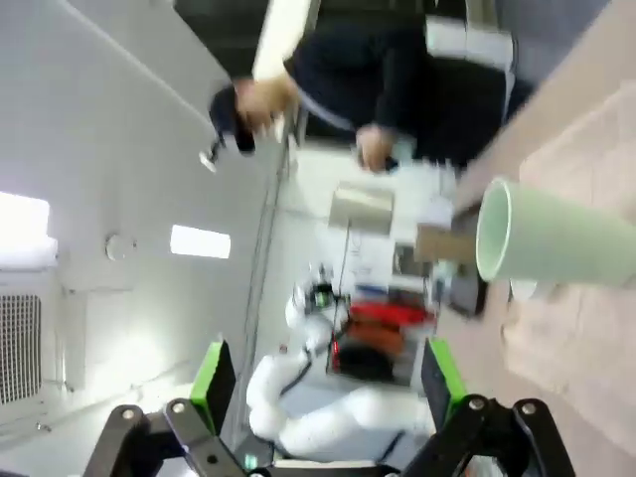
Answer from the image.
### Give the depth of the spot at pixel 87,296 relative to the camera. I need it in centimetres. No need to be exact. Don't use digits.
One hundred seventy-seven centimetres

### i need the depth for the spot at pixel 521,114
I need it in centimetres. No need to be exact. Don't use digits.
Sixty-two centimetres

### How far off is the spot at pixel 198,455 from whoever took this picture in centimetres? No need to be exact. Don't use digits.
Seven centimetres

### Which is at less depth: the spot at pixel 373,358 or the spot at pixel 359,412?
The spot at pixel 359,412

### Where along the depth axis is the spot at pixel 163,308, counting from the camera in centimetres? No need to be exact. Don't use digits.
Two hundred fifty-four centimetres

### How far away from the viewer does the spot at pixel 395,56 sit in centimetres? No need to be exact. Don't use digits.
Eighty centimetres

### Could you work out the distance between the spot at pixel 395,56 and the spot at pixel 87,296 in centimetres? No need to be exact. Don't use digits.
One hundred ninety-seven centimetres

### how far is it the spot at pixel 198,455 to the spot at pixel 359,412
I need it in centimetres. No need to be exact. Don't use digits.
One hundred five centimetres

